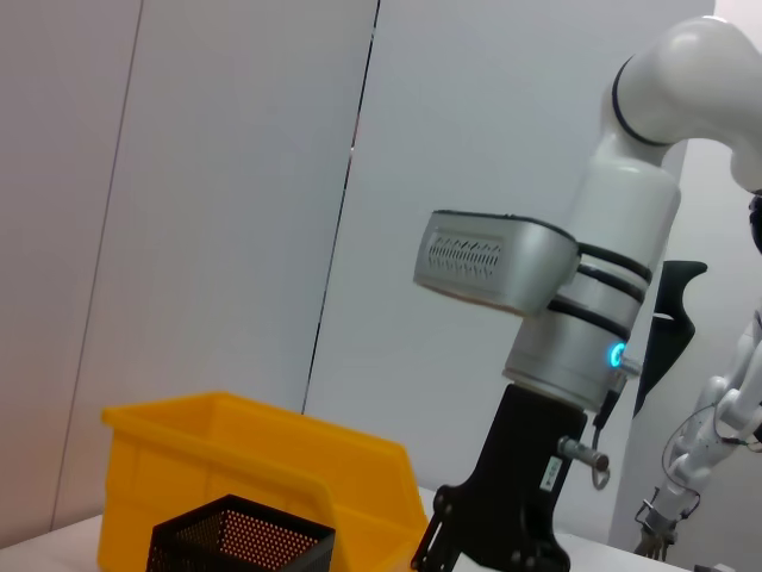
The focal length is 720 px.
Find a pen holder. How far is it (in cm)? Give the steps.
Location: (239, 536)
Opposite edges: (151, 533), (335, 533)
Size in the image = 335 − 151 = 184 px
Physical size ≈ 9.8 cm
Depth = focal length × physical size / size in the image = 720 × 9.8 / 184 = 38.3 cm
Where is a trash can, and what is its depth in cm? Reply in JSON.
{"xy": [239, 459], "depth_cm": 47.2}
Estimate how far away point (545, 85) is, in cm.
85.6
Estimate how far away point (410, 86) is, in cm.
91.6
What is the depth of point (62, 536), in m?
0.58
